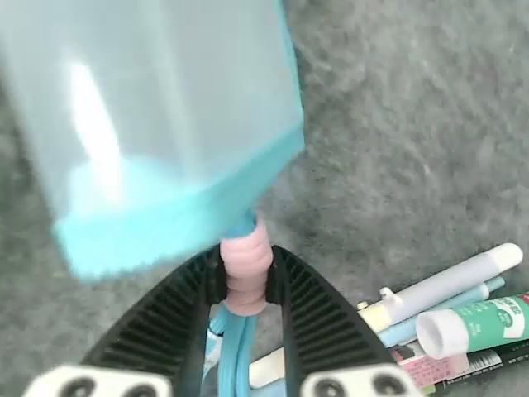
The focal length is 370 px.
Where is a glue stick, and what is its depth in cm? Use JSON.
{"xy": [479, 323], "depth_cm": 16.8}
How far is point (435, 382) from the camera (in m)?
0.182
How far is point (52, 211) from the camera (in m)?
0.171
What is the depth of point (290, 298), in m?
0.109
